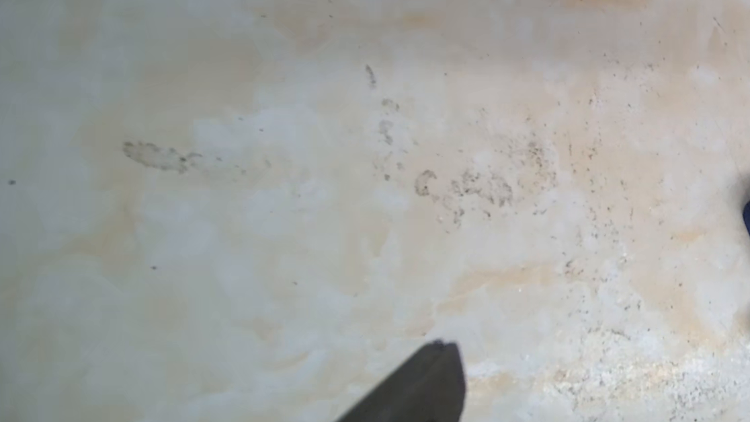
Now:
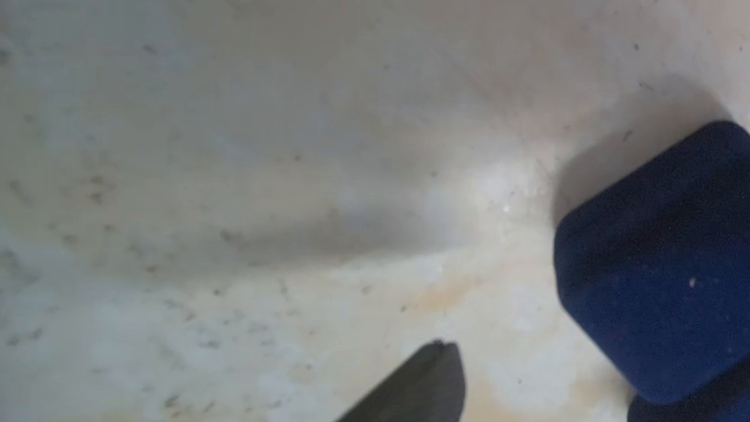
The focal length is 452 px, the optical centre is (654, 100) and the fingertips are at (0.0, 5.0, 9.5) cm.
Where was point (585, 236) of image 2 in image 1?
out of view
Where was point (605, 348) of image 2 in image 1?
out of view
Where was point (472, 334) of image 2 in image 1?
[695, 264]
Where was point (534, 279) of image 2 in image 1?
[728, 237]
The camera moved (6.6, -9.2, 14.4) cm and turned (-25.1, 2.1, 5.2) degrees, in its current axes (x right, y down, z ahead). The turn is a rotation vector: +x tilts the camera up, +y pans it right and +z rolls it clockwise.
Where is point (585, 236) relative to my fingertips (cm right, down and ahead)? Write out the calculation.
Same point in image 1: out of view, so can't triangulate
Estimated depth ≈ 10.5 cm
Right of the camera ≈ -1.6 cm
Down from the camera ≈ 2.9 cm
From the fingertips = (right, down, depth) - fingertips = (-1.6, 2.9, 10.5) - (0.0, 5.0, 9.5) = (-1.6, -2.1, 1.0) cm
Between the fingers? no
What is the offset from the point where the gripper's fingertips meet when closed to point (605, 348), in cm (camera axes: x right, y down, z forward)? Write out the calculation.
Same point in image 1: out of view, so can't triangulate
Estimated depth ≈ 10.8 cm
Right of the camera ≈ -1.2 cm
Down from the camera ≈ 5.5 cm
From the fingertips = (right, down, depth) - fingertips = (-1.2, 5.5, 10.8) - (0.0, 5.0, 9.5) = (-1.2, 0.5, 1.3) cm
Between the fingers? maybe
